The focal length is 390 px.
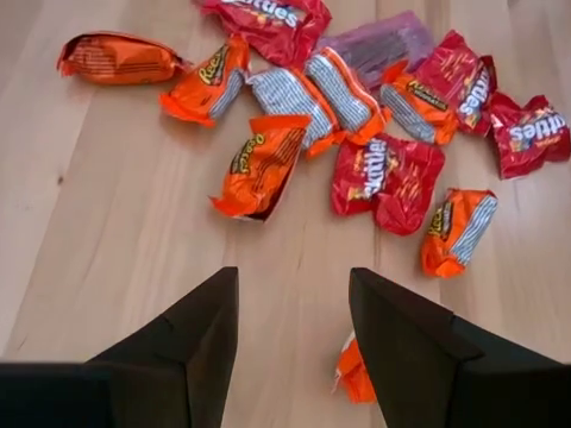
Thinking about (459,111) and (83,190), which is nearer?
(83,190)

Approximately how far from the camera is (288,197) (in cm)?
24.1

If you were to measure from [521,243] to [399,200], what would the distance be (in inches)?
4.23

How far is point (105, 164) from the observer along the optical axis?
8.44 inches

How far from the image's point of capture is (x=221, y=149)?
0.784ft

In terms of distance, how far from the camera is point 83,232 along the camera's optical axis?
199mm

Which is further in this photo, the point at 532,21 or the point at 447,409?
the point at 532,21

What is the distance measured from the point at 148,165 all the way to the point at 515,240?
0.256 m

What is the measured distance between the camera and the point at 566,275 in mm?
284

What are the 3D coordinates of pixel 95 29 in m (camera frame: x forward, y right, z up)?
(0.244, -0.124, 0.120)

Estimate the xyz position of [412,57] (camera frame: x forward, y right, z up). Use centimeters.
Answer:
(31.0, 10.0, 12.4)

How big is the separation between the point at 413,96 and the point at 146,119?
184 mm

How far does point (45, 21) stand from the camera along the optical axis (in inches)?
9.24

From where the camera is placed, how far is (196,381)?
0.203ft

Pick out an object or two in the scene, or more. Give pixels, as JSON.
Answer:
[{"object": "small orange candy", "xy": [357, 371]}]

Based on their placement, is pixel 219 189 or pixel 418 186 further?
pixel 418 186

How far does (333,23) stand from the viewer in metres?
0.306

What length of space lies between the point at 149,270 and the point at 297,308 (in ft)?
0.278
